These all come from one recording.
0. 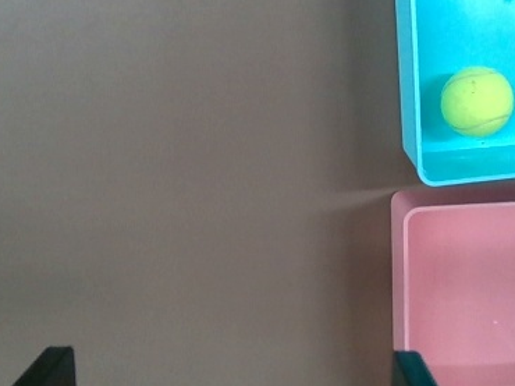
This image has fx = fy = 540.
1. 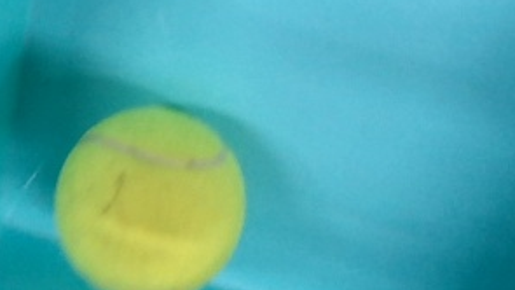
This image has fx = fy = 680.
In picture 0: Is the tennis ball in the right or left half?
Right
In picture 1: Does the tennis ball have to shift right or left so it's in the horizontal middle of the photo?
Right
